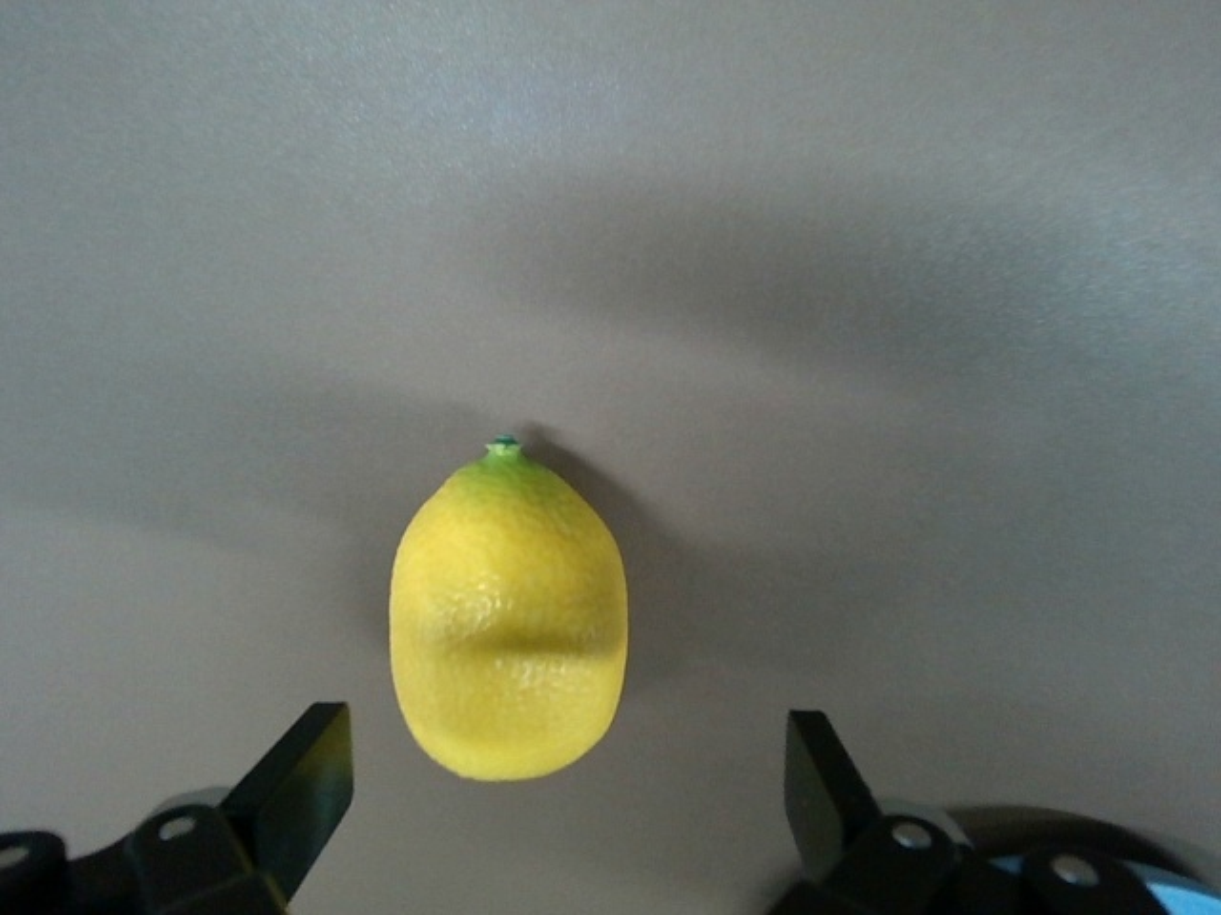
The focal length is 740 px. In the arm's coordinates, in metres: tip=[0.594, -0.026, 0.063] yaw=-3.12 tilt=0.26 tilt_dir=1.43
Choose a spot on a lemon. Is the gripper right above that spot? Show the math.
Lemon: pixel (506, 582)
Spot straight below the gripper: (576, 702)
Offset right in the picture ≈ -0.015 m
Offset up in the picture ≈ 0.031 m
Picture right, in the arm's axes = (cos(yaw), sin(yaw)) = (cos(-3.12), sin(-3.12)) = (-1.000, -0.022)
Picture up, in the arm's axes = (-sin(yaw), cos(yaw)) = (0.022, -1.000)
Move = offset right * picture right + offset up * picture up = -0.015 * (-1.000, -0.022) + 0.031 * (0.022, -1.000) = (0.016, -0.031) m
Goal = tip + move = (0.594, -0.026) + (0.016, -0.031) = (0.610, -0.057) m
Distance to move = sqrt(0.016^2 + (-0.031)^2) = 0.035 m
Lined up (within 0.02 m)? 0.035 >= 0.02, so no
